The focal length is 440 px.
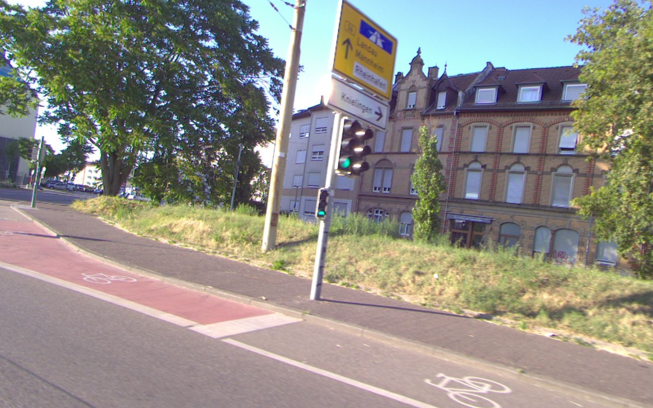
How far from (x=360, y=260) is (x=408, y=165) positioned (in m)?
27.6

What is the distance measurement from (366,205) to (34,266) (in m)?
32.9

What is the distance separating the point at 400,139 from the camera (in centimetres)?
3807

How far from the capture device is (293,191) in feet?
166

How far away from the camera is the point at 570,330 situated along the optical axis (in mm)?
6759

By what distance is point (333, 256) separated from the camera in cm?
1089

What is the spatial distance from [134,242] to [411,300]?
813 centimetres

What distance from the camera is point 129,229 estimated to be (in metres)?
15.7

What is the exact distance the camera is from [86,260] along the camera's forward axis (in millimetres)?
9237

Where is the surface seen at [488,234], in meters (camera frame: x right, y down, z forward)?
(11.86, 2.14, 31.96)

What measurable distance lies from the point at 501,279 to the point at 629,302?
2.12m

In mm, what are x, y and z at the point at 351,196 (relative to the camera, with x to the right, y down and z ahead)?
(2358, -660, 41309)

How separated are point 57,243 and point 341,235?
701cm

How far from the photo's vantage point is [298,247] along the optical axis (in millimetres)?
11926

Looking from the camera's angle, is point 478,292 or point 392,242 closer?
point 478,292

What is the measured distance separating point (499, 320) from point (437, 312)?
1.03m

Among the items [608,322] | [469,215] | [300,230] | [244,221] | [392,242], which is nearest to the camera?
[608,322]

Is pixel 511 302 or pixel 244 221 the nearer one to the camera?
pixel 511 302

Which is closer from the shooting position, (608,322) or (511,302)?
(608,322)

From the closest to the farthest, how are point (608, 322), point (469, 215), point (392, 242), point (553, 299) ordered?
point (608, 322) < point (553, 299) < point (392, 242) < point (469, 215)

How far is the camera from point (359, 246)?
11.2 m

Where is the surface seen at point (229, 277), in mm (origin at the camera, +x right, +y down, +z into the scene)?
(-1878, 1379, 8674)

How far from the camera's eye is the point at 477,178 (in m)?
33.1
